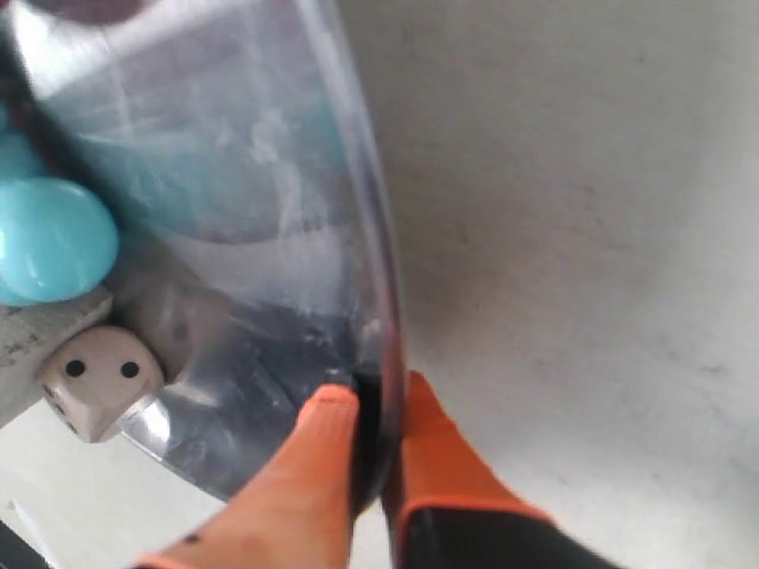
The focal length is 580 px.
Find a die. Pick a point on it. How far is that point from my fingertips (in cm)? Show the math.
Where the fingertips would meet: pixel (375, 415), depth ≈ 12.0 cm
Die: pixel (103, 376), depth ≈ 17.6 cm
Ahead = object depth - fingertip depth = 17.6 - 12.0 = 5.6 cm
Right of the fingertips ≈ -8.1 cm
Down from the fingertips ≈ 0.3 cm
Straight-line distance = √(ahead² + right² + down²) = √(5.6² + (-8.1)² + 0.3²) = 9.9 cm
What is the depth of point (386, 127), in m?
0.116
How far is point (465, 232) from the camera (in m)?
0.118
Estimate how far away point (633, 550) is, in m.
0.132
